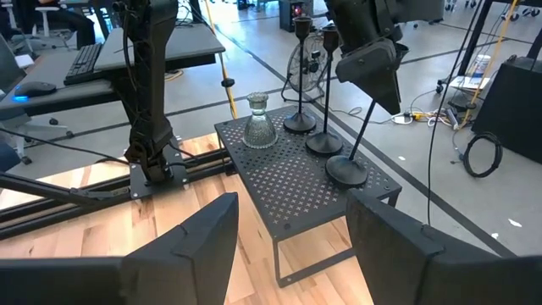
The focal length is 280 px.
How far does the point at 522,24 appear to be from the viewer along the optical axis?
4132 mm

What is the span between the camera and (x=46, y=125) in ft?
8.352

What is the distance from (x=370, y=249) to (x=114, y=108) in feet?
10.564

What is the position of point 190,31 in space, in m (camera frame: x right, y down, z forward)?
(-0.353, -0.556, 1.246)

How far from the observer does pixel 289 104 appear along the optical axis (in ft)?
8.981

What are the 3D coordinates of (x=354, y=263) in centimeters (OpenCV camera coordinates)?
(14.8, 18.8, 47.1)

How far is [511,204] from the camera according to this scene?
1.599m

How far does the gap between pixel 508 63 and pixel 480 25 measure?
905 mm

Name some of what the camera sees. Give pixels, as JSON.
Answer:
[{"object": "pale green glass holder", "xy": [258, 123]}]

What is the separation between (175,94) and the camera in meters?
3.027

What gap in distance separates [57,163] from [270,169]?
233.1 cm

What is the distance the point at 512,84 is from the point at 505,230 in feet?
3.278

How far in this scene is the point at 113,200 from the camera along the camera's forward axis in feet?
1.963

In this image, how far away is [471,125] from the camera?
2260mm

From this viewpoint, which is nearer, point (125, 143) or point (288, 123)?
point (288, 123)

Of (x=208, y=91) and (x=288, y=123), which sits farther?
(x=208, y=91)

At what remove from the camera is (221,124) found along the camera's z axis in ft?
1.952

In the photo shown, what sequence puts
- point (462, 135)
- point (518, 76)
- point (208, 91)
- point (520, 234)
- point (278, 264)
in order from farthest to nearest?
point (208, 91) → point (462, 135) → point (518, 76) → point (520, 234) → point (278, 264)
